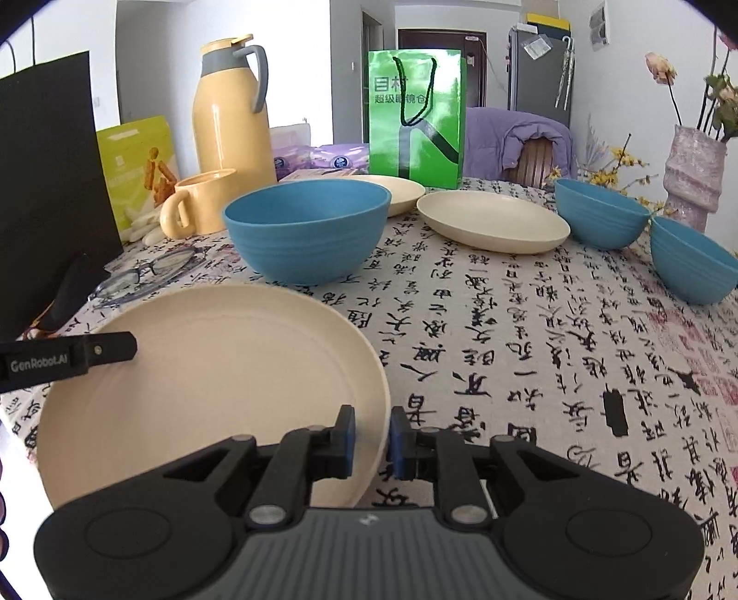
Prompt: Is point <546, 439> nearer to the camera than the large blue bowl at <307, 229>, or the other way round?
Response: It looks like point <546, 439> is nearer.

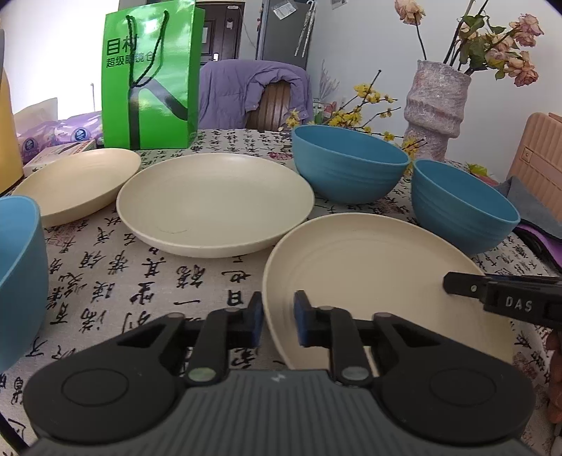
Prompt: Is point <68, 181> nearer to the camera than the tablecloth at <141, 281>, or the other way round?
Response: It looks like the tablecloth at <141, 281> is nearer.

